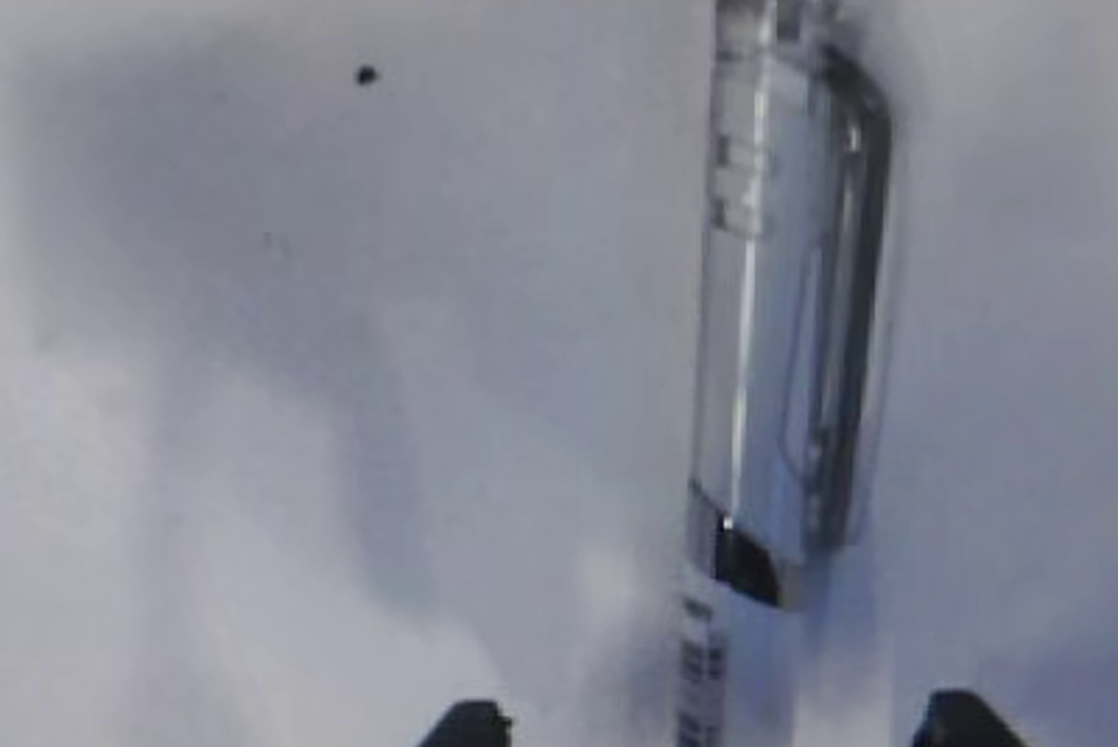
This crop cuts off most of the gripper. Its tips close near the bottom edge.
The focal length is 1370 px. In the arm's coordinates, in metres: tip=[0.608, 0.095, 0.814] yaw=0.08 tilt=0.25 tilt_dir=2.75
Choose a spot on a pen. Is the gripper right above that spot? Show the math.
Pen: at (800, 121)
Spot straight below the gripper: (707, 718)
Offset right in the picture: about 0.006 m
Offset up in the picture: about 0.052 m
Picture right, in the arm's axes = (cos(yaw), sin(yaw)) = (cos(0.08), sin(0.08)) = (0.997, 0.080)
Picture up, in the arm's axes = (-sin(yaw), cos(yaw)) = (-0.080, 0.997)
Move = offset right * picture right + offset up * picture up = 0.006 * (0.997, 0.080) + 0.052 * (-0.080, 0.997) = (0.002, 0.052) m
Target = tip + move = (0.608, 0.095) + (0.002, 0.052) = (0.610, 0.147) m
Distance to move = sqrt(0.002^2 + 0.052^2) = 0.052 m
Lined up (within 0.02 m)? 0.052 >= 0.02, so no
